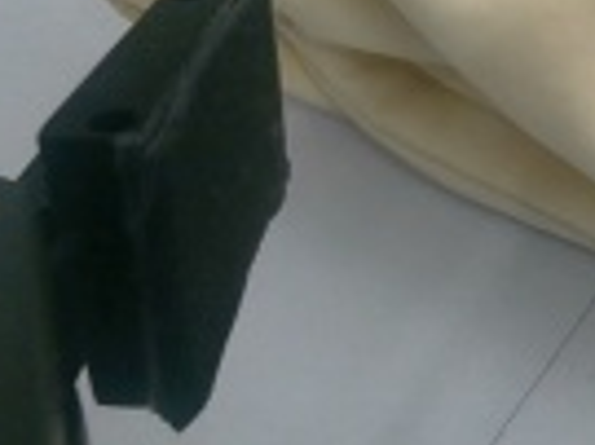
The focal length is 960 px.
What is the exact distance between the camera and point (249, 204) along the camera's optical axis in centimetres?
10.6

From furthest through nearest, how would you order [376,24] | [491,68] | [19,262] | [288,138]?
[288,138] > [376,24] > [491,68] > [19,262]

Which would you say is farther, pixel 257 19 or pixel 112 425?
pixel 112 425

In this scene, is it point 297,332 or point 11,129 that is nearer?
point 297,332

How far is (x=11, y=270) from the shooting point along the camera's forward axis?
75 millimetres

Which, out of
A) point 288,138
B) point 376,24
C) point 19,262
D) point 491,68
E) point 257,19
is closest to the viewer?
point 19,262

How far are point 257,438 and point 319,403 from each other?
1.3 cm

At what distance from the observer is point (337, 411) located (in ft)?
0.617

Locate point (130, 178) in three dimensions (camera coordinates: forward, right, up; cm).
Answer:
(8.1, -1.3, 0.4)

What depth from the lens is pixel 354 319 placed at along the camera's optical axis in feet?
0.644

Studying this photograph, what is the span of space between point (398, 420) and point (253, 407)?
0.091 feet

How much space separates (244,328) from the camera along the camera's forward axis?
0.644 ft

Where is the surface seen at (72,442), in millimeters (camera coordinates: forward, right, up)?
(67, -14, -14)

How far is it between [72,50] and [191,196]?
0.486 feet

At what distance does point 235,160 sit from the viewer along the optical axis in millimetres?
101

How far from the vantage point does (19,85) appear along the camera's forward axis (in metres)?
0.223

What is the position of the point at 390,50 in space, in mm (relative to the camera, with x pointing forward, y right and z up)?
(189, 19, 34)

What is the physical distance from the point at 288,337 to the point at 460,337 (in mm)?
34

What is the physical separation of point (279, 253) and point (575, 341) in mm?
63

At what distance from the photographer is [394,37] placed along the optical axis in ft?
0.607

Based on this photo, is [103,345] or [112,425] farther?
[112,425]

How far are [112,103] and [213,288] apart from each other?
0.021 m

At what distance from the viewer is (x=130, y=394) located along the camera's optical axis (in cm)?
9.1
